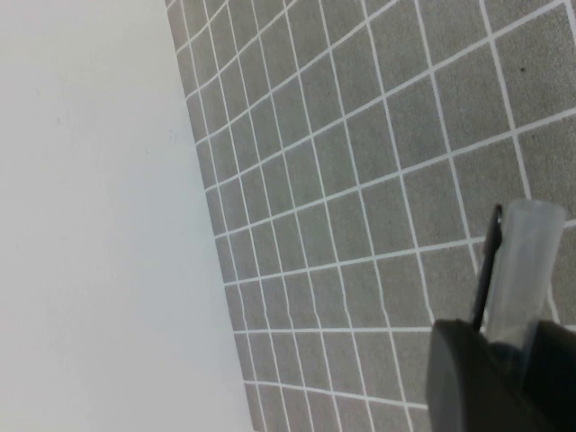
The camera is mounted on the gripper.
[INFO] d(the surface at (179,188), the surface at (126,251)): 87 millimeters
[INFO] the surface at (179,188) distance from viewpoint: 570 millimeters
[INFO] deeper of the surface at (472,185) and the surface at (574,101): The surface at (472,185)
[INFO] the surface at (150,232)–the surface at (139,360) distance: 124 millimeters
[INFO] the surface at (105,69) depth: 556 millimeters
